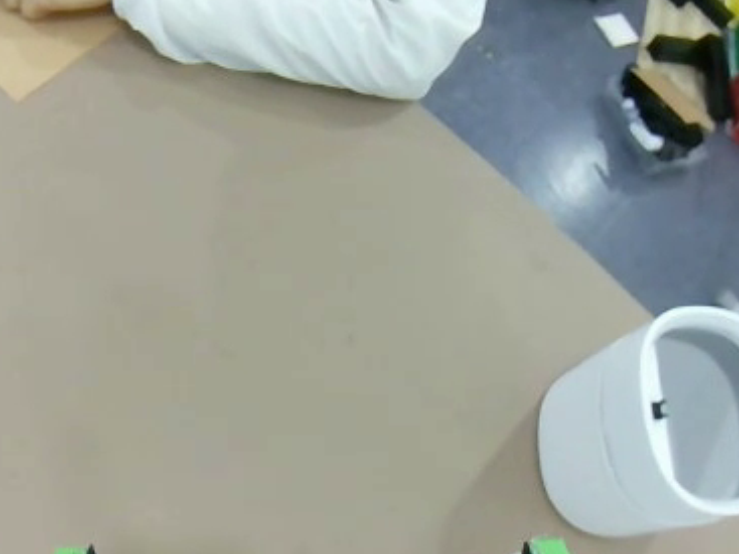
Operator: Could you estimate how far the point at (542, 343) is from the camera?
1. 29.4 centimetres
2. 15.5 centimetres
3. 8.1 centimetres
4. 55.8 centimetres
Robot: 4. 55.8 centimetres
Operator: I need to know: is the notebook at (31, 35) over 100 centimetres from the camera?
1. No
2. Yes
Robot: 1. No
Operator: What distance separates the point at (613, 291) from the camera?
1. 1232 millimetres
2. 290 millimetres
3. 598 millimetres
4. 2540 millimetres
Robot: 3. 598 millimetres
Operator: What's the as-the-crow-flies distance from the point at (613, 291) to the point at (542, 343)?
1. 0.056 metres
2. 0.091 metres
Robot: 2. 0.091 metres
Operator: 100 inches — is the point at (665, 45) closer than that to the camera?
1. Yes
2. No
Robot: 1. Yes
